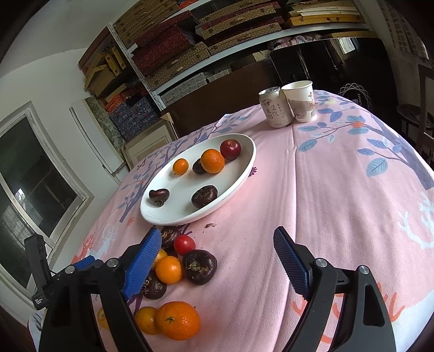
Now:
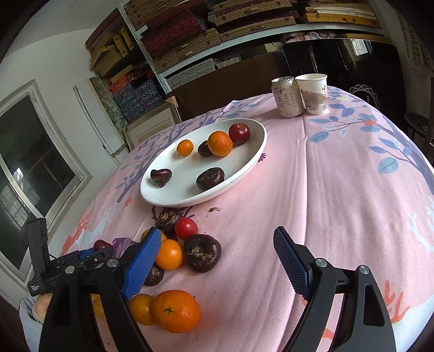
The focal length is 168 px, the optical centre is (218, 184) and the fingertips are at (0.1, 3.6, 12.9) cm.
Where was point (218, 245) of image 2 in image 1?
[213, 258]
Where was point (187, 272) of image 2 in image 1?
[187, 285]
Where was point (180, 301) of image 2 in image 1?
[180, 311]
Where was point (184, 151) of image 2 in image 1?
[180, 170]
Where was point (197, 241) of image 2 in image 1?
[194, 256]
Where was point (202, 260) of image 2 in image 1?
[199, 273]
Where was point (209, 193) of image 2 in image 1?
[204, 210]
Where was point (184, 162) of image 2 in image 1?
[181, 180]
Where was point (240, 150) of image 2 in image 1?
[232, 166]
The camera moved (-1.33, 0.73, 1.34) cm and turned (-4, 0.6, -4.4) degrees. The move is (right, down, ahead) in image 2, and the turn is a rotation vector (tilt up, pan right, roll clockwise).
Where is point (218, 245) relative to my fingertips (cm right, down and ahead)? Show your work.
Same point in image 1: (213, 258)
Lens distortion: small
Without the rotation = (213, 258) rotated by (4, -0.6, 4.4) degrees = (206, 244)
Parallax in x = 206 - 218 = -12 px
Pixels from centre = 206 - 218 = -12 px
Depth = (focal length × move right - pixels from centre × move ahead) / parallax = (168 × (-1.33) - (-12) × 1.34) / (-12) = (-223.44 - (-16.08)) / (-12) = -207.36 / (-12) = 17.3 cm
Right of the camera ≈ 0.0 cm
Down from the camera ≈ 6.5 cm
From the fingertips = (right, down, depth) - fingertips = (0.0, 6.5, 17.3) - (0.1, 3.6, 12.9) = (-0.1, 2.9, 4.4) cm
Would closing now pinch that exact spot? no
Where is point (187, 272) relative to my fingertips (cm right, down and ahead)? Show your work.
Same point in image 1: (187, 285)
Lens distortion: too large to triangulate
Estimated depth ≈ 16.9 cm
Right of the camera ≈ -3.5 cm
Down from the camera ≈ 10.0 cm
From the fingertips = (right, down, depth) - fingertips = (-3.5, 10.0, 16.9) - (0.1, 3.6, 12.9) = (-3.6, 6.4, 4.0) cm
Would closing now pinch that exact spot? no
